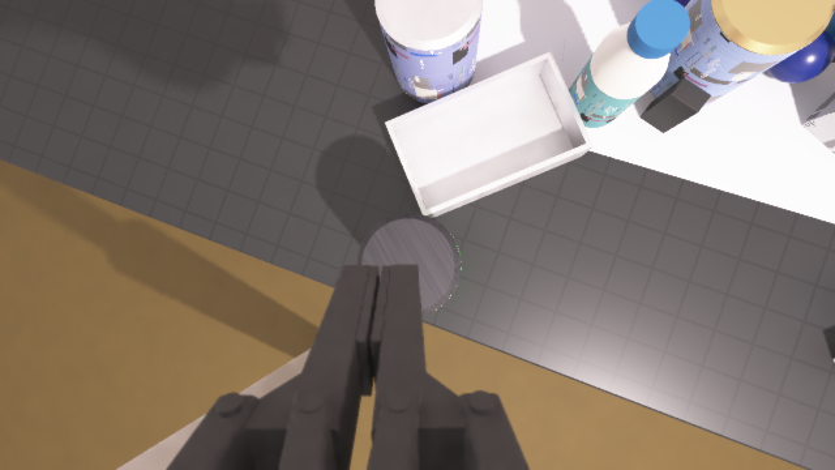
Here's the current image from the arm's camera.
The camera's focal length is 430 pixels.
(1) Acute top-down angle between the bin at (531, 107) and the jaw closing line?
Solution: 21°
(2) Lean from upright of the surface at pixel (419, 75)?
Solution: 0°
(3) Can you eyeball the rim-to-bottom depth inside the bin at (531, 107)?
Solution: 3.1 centimeters
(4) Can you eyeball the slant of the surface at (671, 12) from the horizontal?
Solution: 0°
